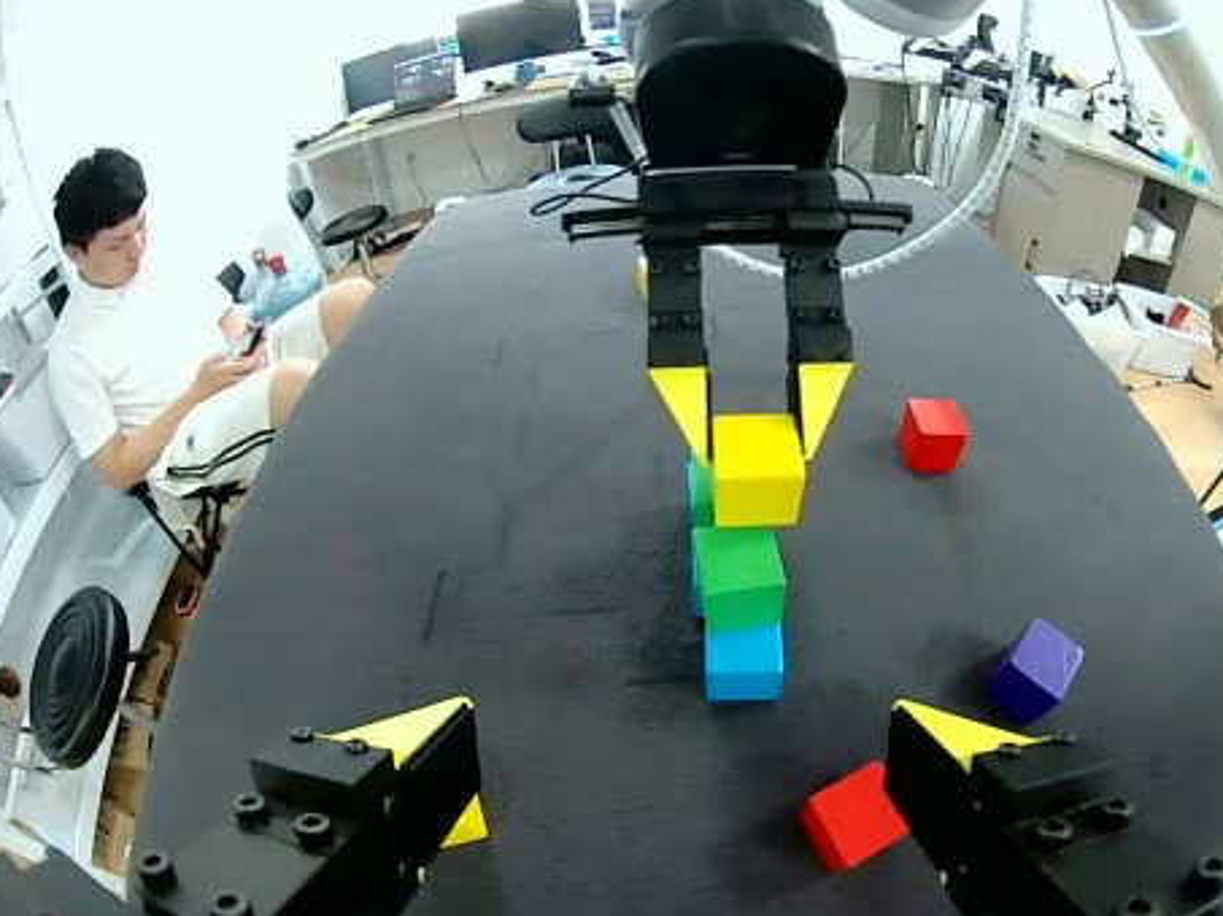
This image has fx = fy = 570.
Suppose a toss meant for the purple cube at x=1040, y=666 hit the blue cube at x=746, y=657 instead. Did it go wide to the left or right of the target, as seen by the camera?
Left.
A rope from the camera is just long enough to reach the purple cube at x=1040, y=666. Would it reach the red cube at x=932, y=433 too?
No.
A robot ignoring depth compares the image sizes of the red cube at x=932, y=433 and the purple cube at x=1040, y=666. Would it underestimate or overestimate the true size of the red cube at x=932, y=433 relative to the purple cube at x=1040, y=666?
Underestimate.
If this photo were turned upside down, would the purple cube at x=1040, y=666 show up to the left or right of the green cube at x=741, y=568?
Left.
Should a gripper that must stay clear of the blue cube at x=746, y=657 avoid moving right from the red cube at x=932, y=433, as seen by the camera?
No.
